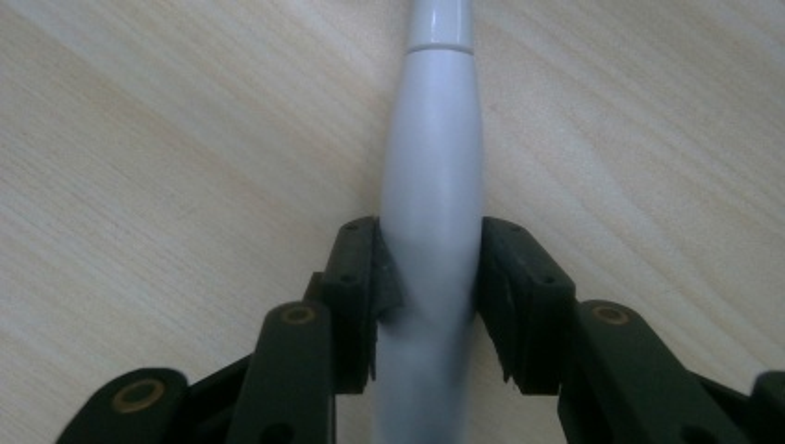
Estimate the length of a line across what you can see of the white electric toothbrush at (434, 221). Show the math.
Real size: about 2.1 cm
Endpoints: (380, 220), (480, 223)
Size in the image = sqrt((480 - 380)^2 + (223 - 220)^2) = 100 px
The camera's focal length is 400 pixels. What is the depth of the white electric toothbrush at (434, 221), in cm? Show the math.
Depth = focal length * real size / size in the image = 400 * 2.1 / 100 = 8.4 cm
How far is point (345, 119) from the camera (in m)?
0.11
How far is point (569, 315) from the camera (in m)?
0.07
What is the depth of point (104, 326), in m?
0.12
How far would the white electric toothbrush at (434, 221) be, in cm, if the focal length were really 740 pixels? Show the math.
Depth = focal length * real size / size in the image = 740 * 2.1 / 100 = 15.5 cm
